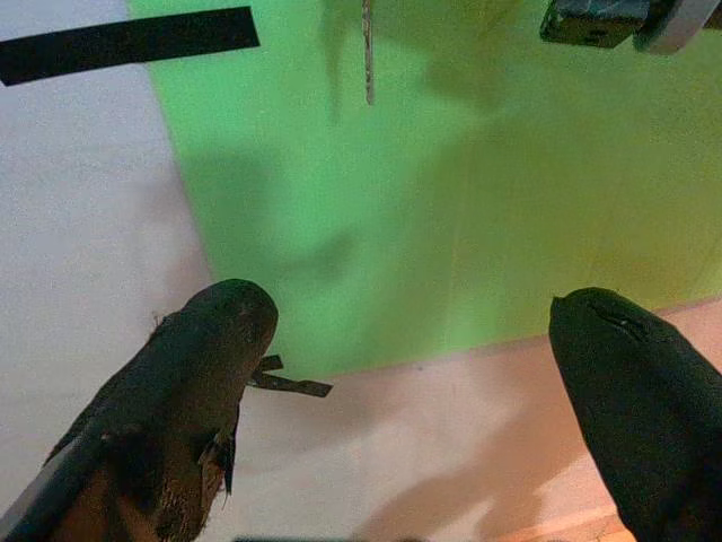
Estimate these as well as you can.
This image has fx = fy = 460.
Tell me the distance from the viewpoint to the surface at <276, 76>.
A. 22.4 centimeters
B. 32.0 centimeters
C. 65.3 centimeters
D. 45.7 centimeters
A. 22.4 centimeters
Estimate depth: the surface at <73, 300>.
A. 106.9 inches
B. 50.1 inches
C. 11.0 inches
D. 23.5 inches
C. 11.0 inches
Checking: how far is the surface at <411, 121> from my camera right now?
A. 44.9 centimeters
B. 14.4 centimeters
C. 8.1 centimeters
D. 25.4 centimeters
D. 25.4 centimeters
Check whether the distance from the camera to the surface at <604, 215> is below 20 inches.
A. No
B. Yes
B. Yes
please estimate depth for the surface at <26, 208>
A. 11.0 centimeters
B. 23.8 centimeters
B. 23.8 centimeters
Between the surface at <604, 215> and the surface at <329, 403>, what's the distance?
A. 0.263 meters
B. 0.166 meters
A. 0.263 meters
